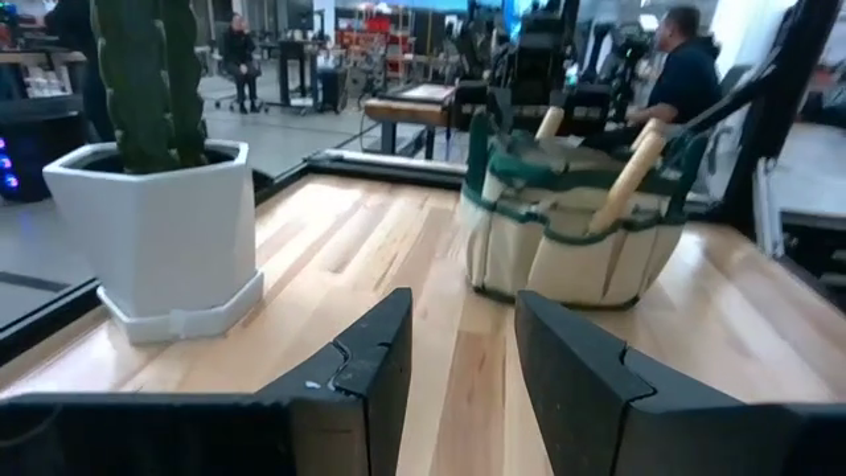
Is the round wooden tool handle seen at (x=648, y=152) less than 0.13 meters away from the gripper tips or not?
No.
